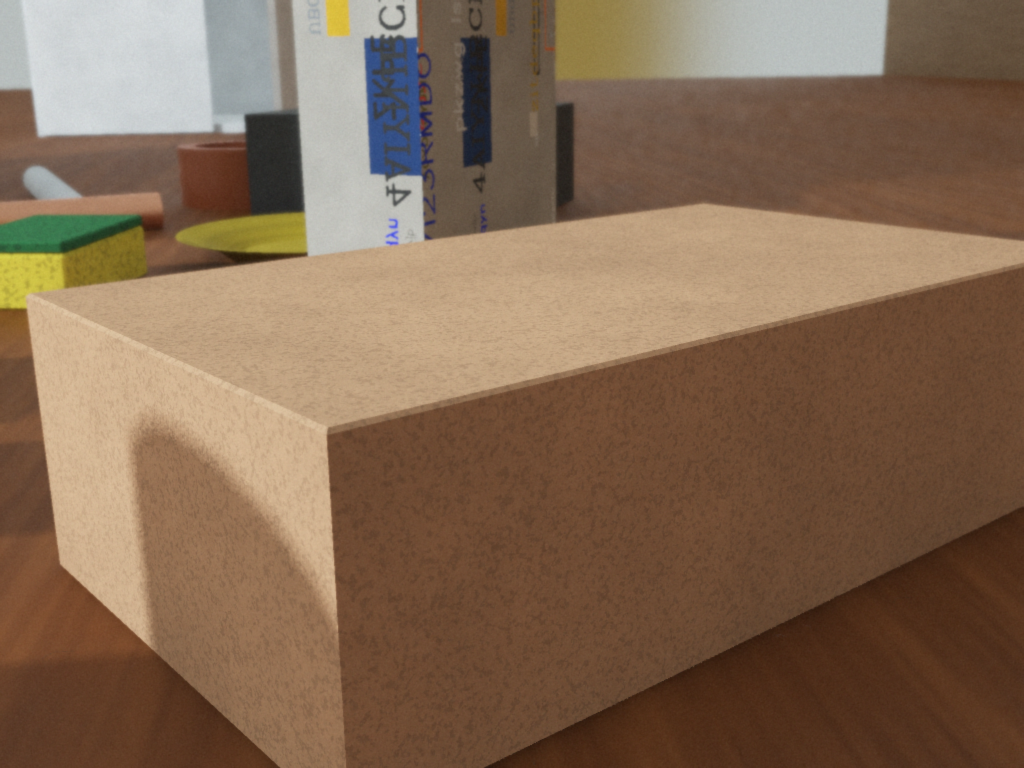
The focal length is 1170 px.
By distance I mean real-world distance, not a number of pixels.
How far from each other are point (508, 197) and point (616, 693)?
371mm

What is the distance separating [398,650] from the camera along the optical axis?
0.19 meters

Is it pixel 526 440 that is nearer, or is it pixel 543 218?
pixel 526 440

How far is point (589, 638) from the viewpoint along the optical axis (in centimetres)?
21.5

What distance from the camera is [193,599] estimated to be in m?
0.22

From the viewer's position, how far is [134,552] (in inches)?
9.60

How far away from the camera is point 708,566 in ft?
0.77

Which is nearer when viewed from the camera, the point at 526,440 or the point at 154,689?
the point at 526,440

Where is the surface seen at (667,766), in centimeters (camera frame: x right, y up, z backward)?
(2.7, -6.7, -20.5)

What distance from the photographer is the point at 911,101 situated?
8.601ft

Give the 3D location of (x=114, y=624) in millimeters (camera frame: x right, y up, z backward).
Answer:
(-88, -53, -259)

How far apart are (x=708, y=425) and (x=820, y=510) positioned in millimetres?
47

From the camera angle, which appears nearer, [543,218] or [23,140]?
[543,218]

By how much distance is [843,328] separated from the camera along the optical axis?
24.6cm

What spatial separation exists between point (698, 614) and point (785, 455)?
38 mm

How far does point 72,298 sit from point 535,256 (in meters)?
0.12

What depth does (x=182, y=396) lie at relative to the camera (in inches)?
8.20

